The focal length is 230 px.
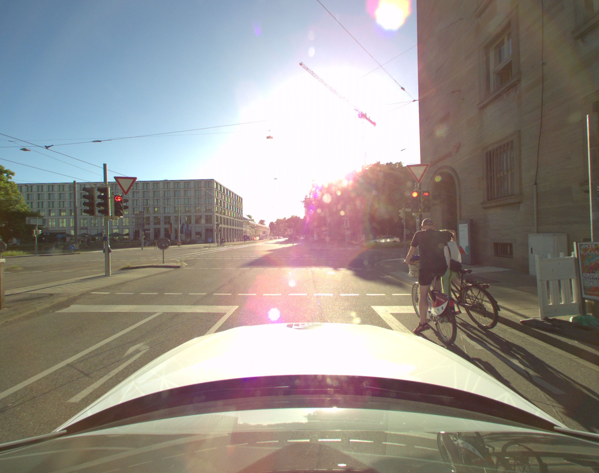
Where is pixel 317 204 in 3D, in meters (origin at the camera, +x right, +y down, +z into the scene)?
(3.91, -7.07, 51.80)

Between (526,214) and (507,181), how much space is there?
4.83 ft

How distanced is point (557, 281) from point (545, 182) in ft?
17.3

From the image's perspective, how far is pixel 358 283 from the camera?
25.3 feet

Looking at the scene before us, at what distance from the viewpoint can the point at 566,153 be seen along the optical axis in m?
6.40

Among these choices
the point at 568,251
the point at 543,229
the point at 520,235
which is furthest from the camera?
the point at 520,235

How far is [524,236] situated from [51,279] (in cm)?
1789

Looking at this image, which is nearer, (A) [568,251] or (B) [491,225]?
(A) [568,251]

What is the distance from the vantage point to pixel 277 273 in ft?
32.5

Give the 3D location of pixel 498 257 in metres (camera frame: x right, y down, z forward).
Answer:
(7.62, 0.81, 8.72)

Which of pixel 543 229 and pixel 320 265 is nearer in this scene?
pixel 543 229

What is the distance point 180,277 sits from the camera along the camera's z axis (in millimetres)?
9141

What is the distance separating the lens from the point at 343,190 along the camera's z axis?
150ft

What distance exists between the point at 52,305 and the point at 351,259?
13.9m

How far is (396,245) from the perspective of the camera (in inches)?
958

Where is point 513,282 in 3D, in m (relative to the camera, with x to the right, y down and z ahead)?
(6.10, 1.29, 6.47)

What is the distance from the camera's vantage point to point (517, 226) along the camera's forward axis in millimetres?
7895

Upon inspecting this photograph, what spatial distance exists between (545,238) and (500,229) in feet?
6.65

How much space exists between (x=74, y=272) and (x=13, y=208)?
4358 centimetres

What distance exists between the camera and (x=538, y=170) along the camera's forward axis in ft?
23.4

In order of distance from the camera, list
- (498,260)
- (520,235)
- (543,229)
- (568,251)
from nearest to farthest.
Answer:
(568,251)
(543,229)
(520,235)
(498,260)

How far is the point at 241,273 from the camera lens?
10026 millimetres

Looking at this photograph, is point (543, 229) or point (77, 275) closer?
point (543, 229)
